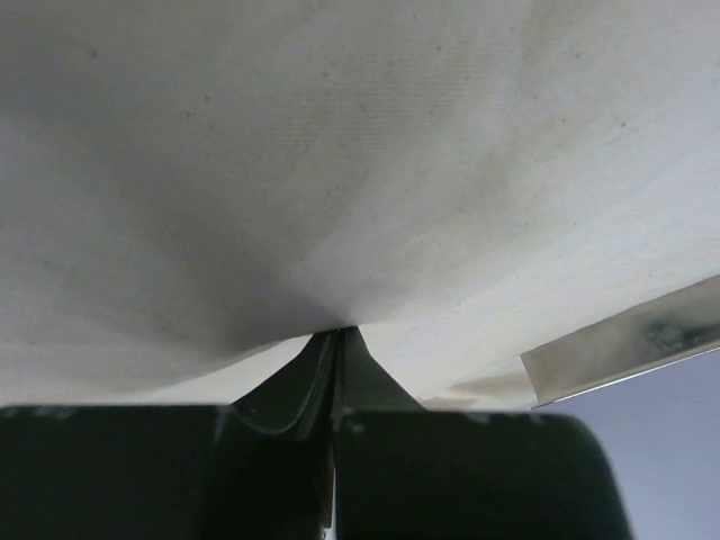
The estimated depth of the cloth at (339, 146) from the camera is 0.066 m.
The depth of pixel (257, 377) is 0.161 m.
The depth of the shiny metal strip at (630, 342) is 0.236 m.
Taking depth into account, pixel (237, 73) and the cloth at (339, 146) are 0.019 m apart.
Pixel (583, 215) lies at a distance from the shiny metal strip at (630, 342) of about 0.163 m.
